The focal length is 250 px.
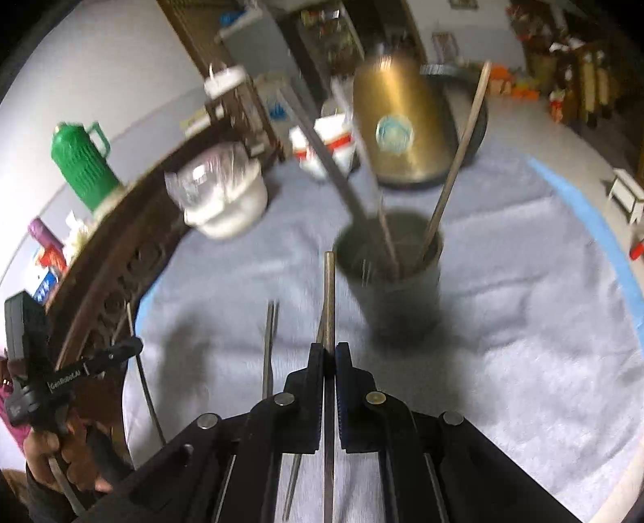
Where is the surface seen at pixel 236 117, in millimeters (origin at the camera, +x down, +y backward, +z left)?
(-928, -1332, 539)

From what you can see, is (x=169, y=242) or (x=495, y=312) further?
(x=169, y=242)

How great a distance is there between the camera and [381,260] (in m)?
0.196

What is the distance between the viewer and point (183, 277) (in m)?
0.454

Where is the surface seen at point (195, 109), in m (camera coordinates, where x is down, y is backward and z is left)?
(-1.361, -1.694, 1.106)

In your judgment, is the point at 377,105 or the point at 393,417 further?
the point at 377,105

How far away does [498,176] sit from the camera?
0.321 meters

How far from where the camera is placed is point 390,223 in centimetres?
19.8

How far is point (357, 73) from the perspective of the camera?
282mm

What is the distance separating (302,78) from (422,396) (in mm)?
2919

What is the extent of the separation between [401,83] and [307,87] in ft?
8.749

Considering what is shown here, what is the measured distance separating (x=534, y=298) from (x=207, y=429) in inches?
11.17

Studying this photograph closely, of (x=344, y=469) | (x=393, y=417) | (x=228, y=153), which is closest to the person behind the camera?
(x=393, y=417)

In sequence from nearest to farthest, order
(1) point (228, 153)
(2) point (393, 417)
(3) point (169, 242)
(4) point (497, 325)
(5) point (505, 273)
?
(2) point (393, 417), (4) point (497, 325), (5) point (505, 273), (1) point (228, 153), (3) point (169, 242)

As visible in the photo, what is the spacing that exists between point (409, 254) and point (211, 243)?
0.428 m

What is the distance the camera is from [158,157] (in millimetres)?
1419

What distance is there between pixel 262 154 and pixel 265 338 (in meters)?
1.374

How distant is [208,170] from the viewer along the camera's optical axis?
0.375 m

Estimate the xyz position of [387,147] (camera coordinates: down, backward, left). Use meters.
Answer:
(-0.162, -0.317, -0.091)

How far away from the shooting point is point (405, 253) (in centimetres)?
19.9

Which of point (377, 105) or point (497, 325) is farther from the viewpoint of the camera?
point (377, 105)

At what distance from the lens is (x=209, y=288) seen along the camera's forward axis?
392 mm

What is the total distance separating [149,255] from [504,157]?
0.800 metres
